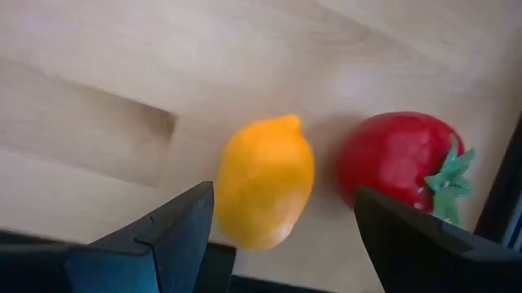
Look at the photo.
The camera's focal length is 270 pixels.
Facing the camera, which way do I nudge the tomato at column 395, row 159 so it gets nearer the orange-yellow lemon at column 265, row 191, my left or right? Right.
If my eyes are on the tomato at column 395, row 159 and I'm where the camera is, should I glance right or left to spot the orange-yellow lemon at column 265, row 191? Left.
